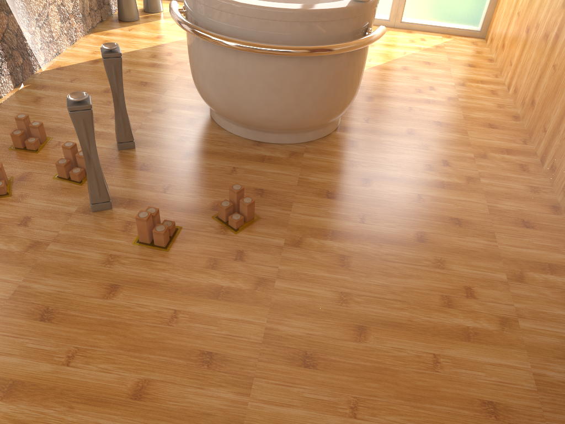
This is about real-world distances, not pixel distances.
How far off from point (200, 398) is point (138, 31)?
9.16 feet

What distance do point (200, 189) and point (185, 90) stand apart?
928mm

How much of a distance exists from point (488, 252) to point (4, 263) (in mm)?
1774

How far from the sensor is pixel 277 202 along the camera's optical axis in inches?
80.9

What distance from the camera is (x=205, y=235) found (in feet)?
6.13

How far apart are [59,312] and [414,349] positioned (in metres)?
1.13

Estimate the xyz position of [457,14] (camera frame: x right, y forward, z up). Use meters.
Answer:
(1.33, 3.72, 1.50)

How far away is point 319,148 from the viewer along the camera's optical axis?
7.87 feet

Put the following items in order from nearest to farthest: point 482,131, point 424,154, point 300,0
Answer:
point 424,154 < point 482,131 < point 300,0

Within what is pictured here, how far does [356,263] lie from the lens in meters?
1.81

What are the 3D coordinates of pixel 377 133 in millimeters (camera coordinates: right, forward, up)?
(495, 2547, 409)

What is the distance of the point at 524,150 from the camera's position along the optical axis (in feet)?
8.24

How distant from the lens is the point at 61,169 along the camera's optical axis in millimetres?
2050

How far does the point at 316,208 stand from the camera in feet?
6.69

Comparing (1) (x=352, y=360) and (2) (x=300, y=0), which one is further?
(2) (x=300, y=0)

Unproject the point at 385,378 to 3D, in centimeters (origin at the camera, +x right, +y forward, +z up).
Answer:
(31, 145, -49)

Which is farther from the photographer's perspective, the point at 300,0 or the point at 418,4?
the point at 418,4

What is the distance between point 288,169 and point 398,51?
171 cm

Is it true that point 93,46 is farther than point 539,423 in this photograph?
Yes

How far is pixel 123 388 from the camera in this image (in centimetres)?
137

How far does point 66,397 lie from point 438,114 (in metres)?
2.30

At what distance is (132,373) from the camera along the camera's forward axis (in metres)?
1.41

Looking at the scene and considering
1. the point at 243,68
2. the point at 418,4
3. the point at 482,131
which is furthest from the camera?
the point at 418,4
